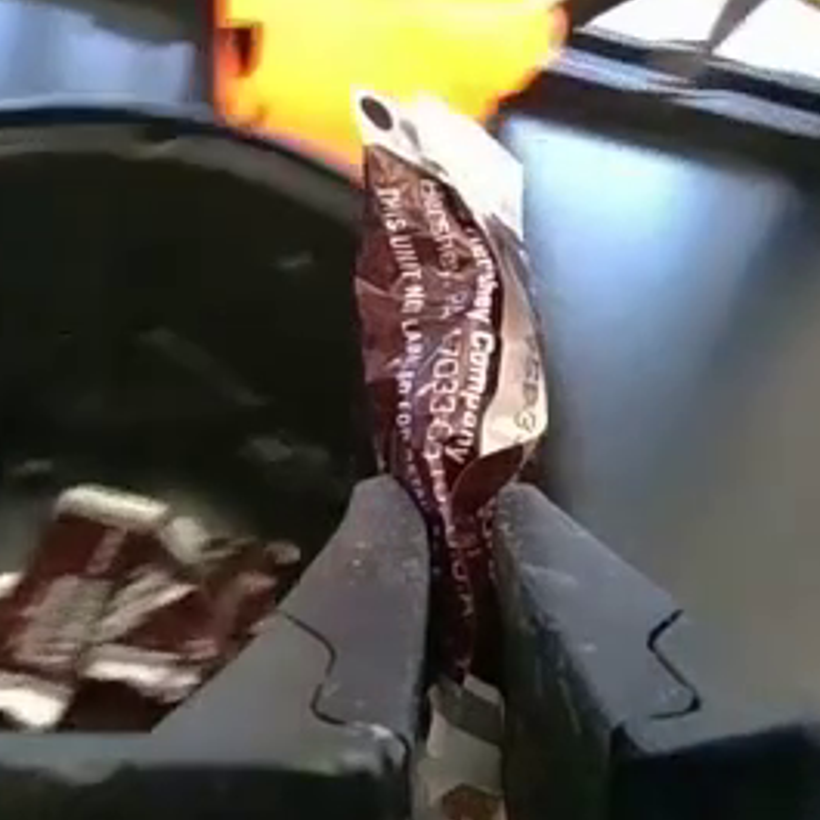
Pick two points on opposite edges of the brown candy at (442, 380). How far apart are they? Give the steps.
Actual size ≈ 1.8 cm
Edge pixels: (373, 388), (542, 369)
Apparent size = √((542 − 373)² + (388 − 369)²) = 170 px
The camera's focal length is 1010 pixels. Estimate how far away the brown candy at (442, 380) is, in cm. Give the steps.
Depth = focal length × actual size / apparent size = 1010 × 1.8 / 170 = 10.7 cm
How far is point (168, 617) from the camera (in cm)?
28.3
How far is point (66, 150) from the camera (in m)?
0.238
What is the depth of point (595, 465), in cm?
38.0
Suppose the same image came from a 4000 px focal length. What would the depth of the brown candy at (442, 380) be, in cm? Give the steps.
Depth = focal length × actual size / apparent size = 4000 × 1.8 / 170 = 42.4 cm
